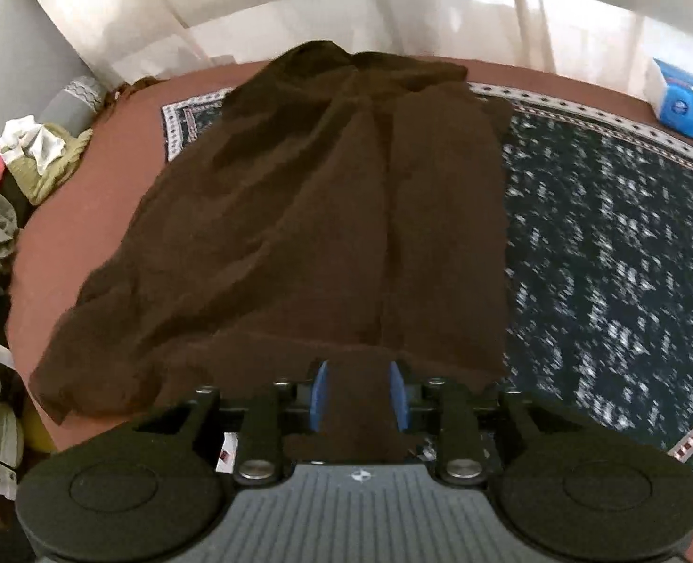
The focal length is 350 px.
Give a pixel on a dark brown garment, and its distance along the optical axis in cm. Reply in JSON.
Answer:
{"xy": [328, 212], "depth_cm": 26.9}

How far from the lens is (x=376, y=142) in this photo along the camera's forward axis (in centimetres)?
29.8

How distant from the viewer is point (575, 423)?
0.204ft

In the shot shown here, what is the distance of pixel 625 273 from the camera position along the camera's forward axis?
0.198 m

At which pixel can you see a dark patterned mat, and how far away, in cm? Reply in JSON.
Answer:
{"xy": [611, 236], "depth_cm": 21.5}

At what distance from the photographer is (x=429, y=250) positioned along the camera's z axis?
0.243 metres

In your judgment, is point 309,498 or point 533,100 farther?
point 533,100

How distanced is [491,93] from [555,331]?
284 millimetres

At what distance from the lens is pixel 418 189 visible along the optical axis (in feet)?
0.875

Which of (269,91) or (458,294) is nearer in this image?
(458,294)

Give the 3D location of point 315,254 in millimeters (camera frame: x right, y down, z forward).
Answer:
(-23, -20, 260)

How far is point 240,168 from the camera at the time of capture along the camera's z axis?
33.6cm

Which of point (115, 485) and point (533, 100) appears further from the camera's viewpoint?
point (533, 100)

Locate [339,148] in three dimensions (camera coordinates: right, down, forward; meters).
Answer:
(-0.006, -0.119, 0.297)

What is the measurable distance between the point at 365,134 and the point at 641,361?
11.49 inches

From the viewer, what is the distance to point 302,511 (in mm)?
44

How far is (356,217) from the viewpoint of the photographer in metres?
0.266

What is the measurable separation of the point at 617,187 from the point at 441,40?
0.317 metres

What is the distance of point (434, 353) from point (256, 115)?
309 mm
